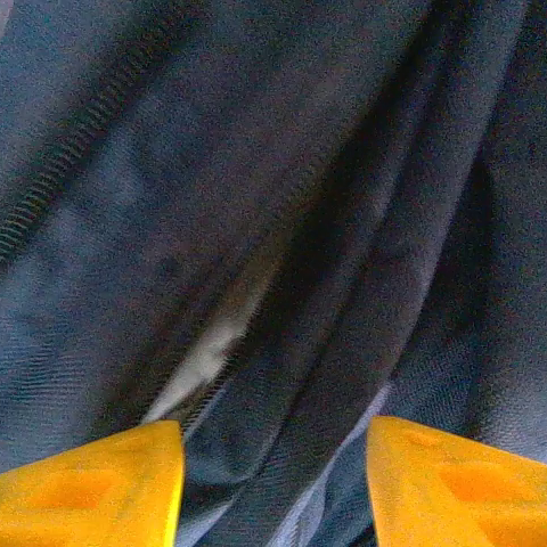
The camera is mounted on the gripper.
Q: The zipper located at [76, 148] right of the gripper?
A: no
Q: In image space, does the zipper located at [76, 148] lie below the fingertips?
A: no
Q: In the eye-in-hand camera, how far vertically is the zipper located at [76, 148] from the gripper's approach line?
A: 2.2 inches up
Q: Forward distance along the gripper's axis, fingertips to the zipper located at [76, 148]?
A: 1.0 inches
